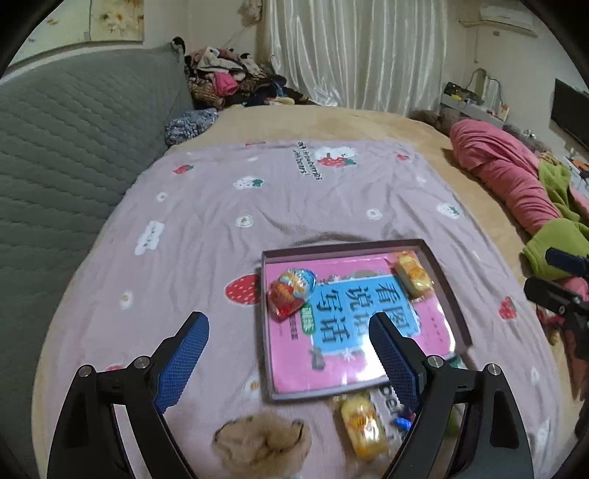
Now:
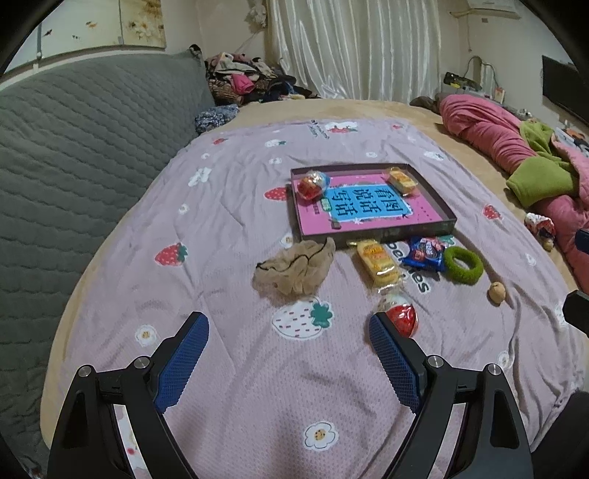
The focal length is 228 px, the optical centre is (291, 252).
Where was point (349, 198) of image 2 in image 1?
[340, 308]
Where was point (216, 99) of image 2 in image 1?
[195, 100]
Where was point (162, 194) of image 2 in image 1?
[105, 263]
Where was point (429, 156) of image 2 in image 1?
[443, 213]
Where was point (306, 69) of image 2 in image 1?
[298, 69]
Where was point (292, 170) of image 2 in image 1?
[264, 252]
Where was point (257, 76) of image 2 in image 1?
[242, 75]
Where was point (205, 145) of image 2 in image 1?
[165, 175]
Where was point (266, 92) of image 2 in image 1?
[252, 94]
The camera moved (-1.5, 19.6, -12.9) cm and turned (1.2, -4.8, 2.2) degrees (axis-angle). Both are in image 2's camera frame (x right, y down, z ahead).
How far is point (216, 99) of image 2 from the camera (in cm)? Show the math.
In image 1: (195, 100)
Lens distortion: too large to triangulate
Depth by eye ≈ 137.8 cm
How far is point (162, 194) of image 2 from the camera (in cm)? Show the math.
In image 1: (105, 263)
Lens distortion: too large to triangulate
Depth by eye ≈ 51.6 cm
